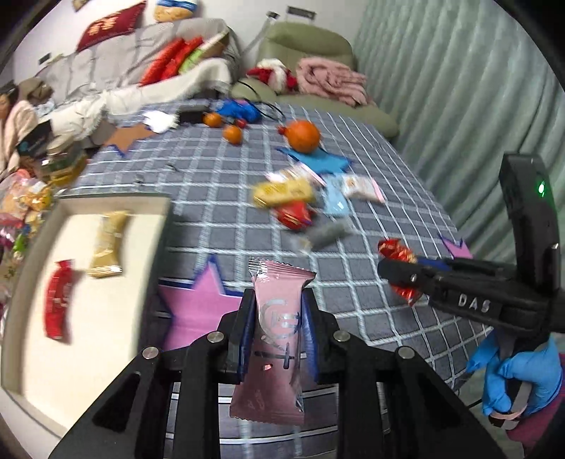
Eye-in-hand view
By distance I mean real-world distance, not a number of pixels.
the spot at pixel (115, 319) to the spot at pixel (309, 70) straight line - 1489 millimetres
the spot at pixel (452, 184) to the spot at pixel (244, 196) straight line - 1007 millimetres
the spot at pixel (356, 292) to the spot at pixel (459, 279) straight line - 144 millimetres
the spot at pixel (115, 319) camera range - 156 millimetres
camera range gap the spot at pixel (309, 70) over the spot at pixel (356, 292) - 806 millimetres
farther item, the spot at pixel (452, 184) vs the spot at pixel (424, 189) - The spot at pixel (452, 184)
